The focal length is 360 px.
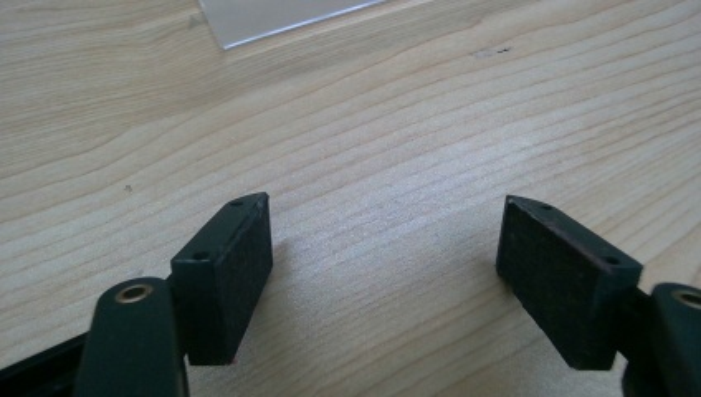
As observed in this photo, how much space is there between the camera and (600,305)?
0.081m

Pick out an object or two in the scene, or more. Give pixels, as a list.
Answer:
- clear sheet (273,17)

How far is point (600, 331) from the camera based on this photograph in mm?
83
